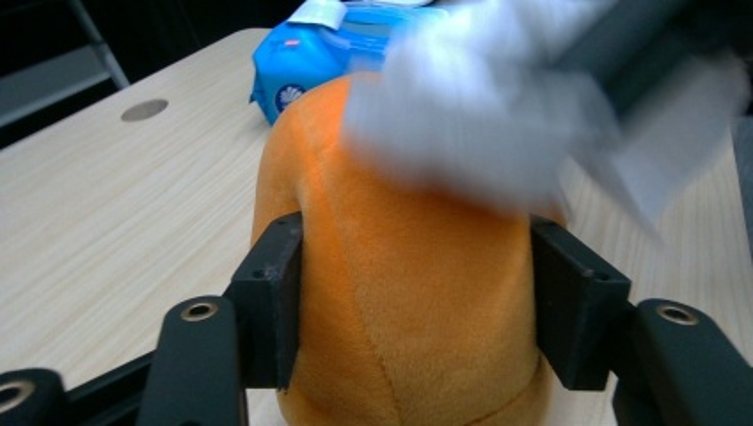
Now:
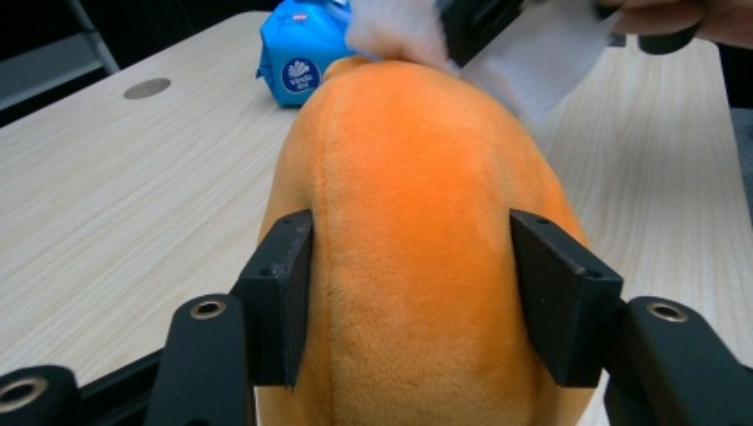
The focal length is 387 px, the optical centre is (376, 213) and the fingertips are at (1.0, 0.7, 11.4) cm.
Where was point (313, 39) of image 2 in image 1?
[305, 66]
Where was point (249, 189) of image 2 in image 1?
[239, 219]
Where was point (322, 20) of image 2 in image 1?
[314, 46]
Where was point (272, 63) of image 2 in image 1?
[265, 88]
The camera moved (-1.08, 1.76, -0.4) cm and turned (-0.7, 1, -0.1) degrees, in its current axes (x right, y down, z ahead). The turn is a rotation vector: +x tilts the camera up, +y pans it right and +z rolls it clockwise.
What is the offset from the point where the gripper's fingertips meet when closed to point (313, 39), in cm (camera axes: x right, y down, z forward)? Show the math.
In image 1: (305, 66)
Lens distortion: small
With the camera's turn undone = (305, 66) rotated by (0.7, -1, 0.1) degrees = (298, 60)
Disparity in y = 60 − 39 = 21 px
Pixels from centre = 60 − 213 = -153 px
Depth = (focal length × move down − pixels from centre × move ahead) ÷ disparity = (387 × 1.76 − (-153) × (-0.4)) ÷ 21 = (681.12 − 61.2) ÷ 21 = 619.92 ÷ 21 = 29.5 cm
Right of the camera = (x − centre x) × depth ÷ focal length = (313 − 376) × 29.5 ÷ 387 = -4.8 cm
Down from the camera = (y − centre y) × depth ÷ focal length = (39 − 213) × 29.5 ÷ 387 = -13.3 cm
From the fingertips = (right, down, depth) − fingertips = (-4.8, -13.3, 29.5) − (1.0, 0.7, 11.4) = (-5.8, -14.0, 18.1) cm
Is that point where the fingertips would close? no
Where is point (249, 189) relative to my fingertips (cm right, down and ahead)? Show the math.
In image 1: (239, 219)
Lens distortion: small
With the camera's turn undone = (239, 219) rotated by (0.7, -1, 0.1) degrees = (231, 214)
Disparity in y = 214 − 189 = 25 px
Pixels from centre = 214 − 213 = 1 px
Depth = (focal length × move down − pixels from centre × move ahead) ÷ disparity = (387 × 1.76 − 1 × (-0.4)) ÷ 25 = (681.12 − (-0.4)) ÷ 25 = 681.52 ÷ 25 = 27.3 cm
Right of the camera = (x − centre x) × depth ÷ focal length = (249 − 376) × 27.3 ÷ 387 = -9.0 cm
Down from the camera = (y − centre y) × depth ÷ focal length = (189 − 213) × 27.3 ÷ 387 = -1.7 cm
From the fingertips = (right, down, depth) − fingertips = (-9.0, -1.7, 27.3) − (1.0, 0.7, 11.4) = (-10.0, -2.4, 15.9) cm
Is that point where the fingertips would close? no
